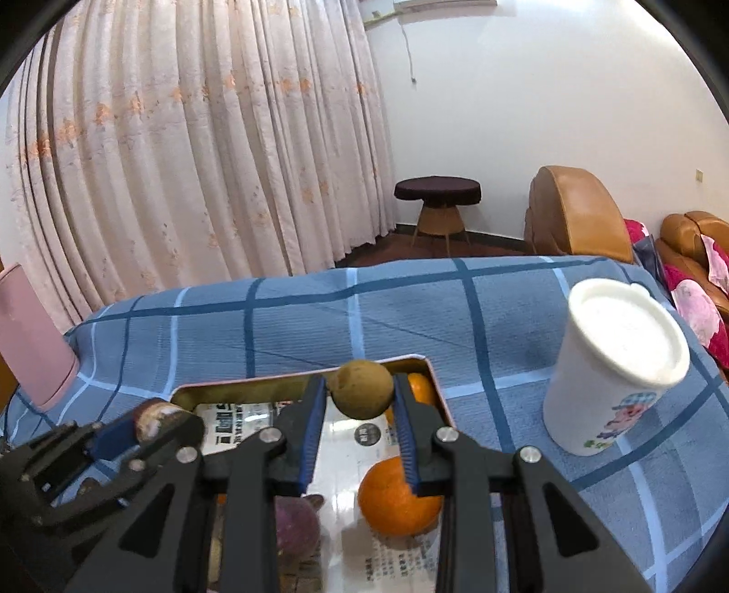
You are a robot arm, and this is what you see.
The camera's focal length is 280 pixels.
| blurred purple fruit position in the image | (296, 525) |
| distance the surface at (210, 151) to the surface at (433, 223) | 147.3 centimeters |
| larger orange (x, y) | (399, 500) |
